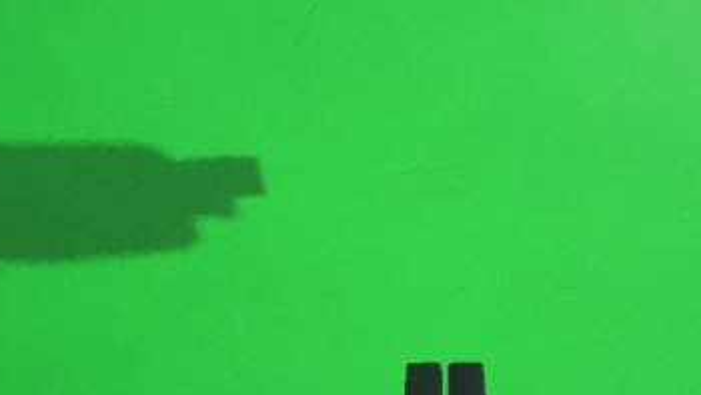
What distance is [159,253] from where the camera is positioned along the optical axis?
22.1cm

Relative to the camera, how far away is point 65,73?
183mm

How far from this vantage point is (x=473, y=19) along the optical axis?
0.478ft

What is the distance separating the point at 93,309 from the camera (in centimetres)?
24.7

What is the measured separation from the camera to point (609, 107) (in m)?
0.150

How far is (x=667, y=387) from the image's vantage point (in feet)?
0.700

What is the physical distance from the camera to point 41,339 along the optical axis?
265 mm

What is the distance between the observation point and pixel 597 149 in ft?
0.520
